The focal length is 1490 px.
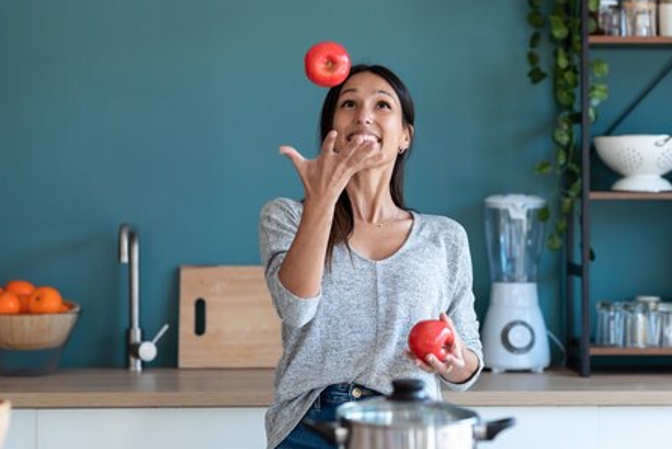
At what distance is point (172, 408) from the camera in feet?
12.5

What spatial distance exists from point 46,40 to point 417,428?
2.62 m

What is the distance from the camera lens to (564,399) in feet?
12.5

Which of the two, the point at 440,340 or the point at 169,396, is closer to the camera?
the point at 440,340

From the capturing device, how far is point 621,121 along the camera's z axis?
435 centimetres

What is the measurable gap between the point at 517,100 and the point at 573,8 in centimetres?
32

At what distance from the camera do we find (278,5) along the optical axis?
4338mm

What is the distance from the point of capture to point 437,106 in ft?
14.2

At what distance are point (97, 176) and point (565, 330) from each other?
1441 mm

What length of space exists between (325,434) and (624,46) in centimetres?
246

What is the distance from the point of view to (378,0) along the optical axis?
14.2 feet

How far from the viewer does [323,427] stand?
6.91 feet

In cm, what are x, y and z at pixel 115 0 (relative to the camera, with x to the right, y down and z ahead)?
(-64, -65, 434)

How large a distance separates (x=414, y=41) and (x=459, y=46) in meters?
0.13

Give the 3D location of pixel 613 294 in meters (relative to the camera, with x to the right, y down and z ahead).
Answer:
(0.82, 0.21, 4.38)

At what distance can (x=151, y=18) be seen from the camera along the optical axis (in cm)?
434

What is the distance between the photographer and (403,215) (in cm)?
311

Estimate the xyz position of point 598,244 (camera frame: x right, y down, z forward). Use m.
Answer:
(0.78, 0.06, 4.38)

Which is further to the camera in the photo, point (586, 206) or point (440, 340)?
point (586, 206)

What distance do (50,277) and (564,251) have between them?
150 cm
